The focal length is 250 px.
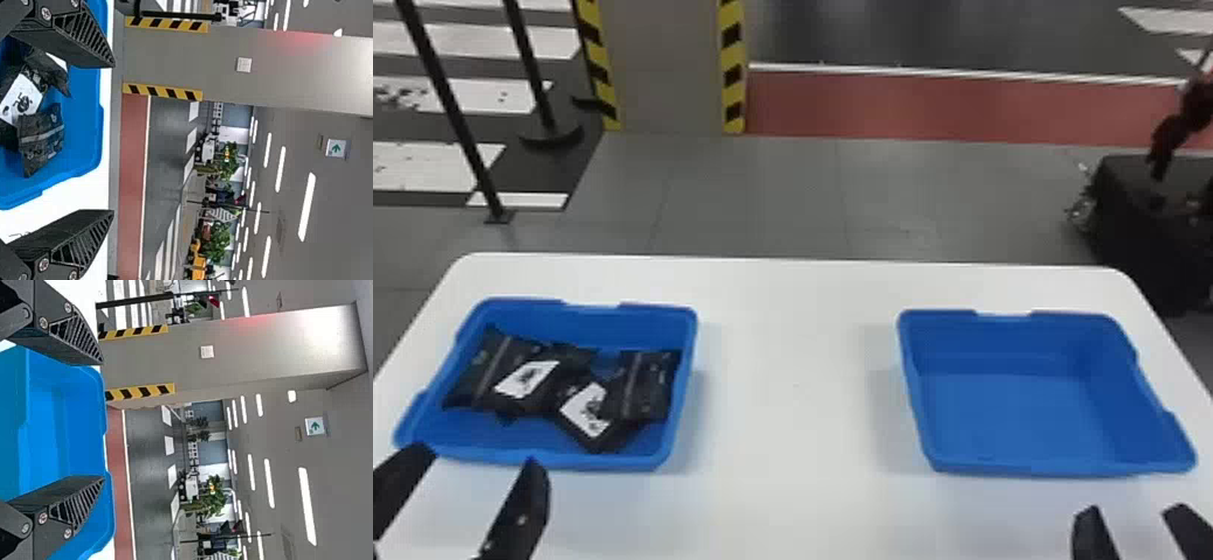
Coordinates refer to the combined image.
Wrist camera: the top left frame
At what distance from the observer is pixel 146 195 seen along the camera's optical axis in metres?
3.830

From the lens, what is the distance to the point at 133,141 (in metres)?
3.161

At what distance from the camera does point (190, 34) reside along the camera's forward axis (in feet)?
7.702

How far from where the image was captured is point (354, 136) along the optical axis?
119.99 inches

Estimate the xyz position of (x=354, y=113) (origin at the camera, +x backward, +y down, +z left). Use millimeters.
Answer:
(-2191, -242, -1551)

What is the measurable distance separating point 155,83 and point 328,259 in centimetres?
340.5

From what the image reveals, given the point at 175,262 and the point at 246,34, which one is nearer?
the point at 246,34

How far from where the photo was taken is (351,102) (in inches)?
85.81

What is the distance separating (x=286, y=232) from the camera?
18.567 ft

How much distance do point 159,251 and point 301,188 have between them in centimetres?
312.6

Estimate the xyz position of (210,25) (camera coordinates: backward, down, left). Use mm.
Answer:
(-2306, -1062, -223)

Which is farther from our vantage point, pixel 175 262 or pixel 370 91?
pixel 175 262

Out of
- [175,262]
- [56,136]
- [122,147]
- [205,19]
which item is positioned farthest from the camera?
[175,262]

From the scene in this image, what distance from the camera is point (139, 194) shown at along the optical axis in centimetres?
355.5

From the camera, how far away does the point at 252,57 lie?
228.1 centimetres

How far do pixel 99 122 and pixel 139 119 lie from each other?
2.830 m

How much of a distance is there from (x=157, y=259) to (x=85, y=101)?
5.161 metres
